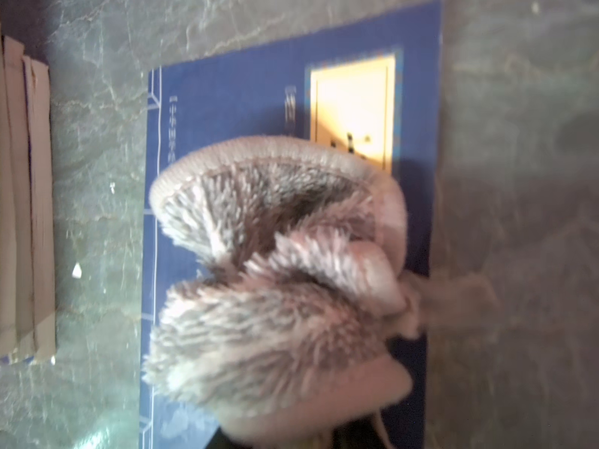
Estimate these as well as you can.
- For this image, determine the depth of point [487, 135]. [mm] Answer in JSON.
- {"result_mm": 89}
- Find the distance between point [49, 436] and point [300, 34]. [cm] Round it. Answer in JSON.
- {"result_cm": 29}
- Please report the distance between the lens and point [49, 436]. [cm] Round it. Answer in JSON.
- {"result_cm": 18}
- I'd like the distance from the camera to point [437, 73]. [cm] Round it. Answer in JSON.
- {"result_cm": 9}
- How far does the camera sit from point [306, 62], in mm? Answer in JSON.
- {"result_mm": 102}
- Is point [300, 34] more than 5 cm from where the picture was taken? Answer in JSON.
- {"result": true}
